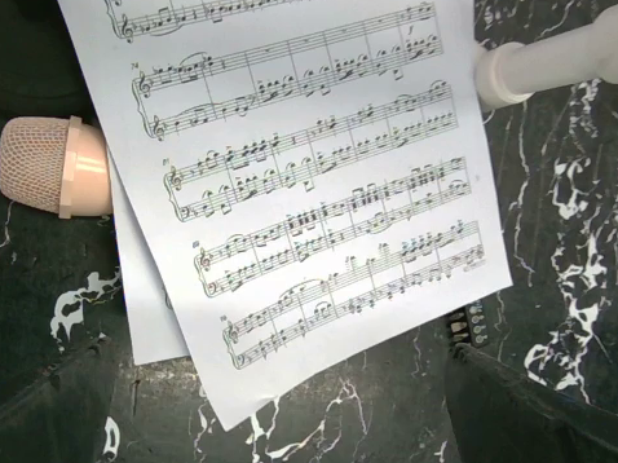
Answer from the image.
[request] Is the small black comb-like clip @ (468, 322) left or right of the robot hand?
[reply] Right
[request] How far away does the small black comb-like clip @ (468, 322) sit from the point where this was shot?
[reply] 37.7cm
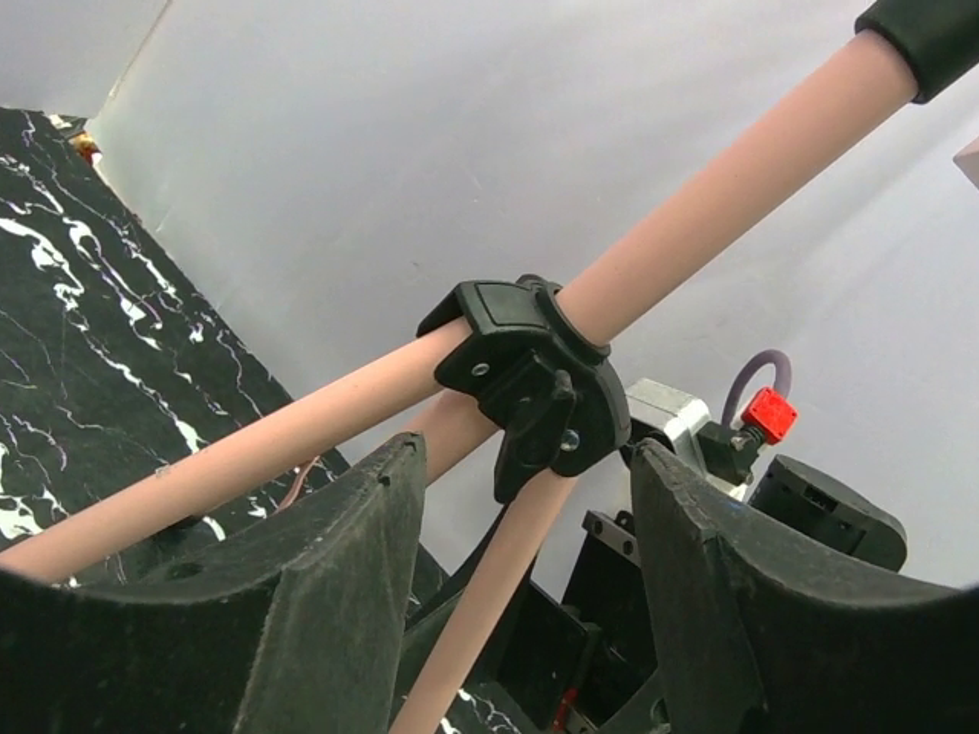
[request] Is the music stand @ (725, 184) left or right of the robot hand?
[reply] Right
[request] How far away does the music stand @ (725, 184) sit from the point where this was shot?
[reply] 15.9cm
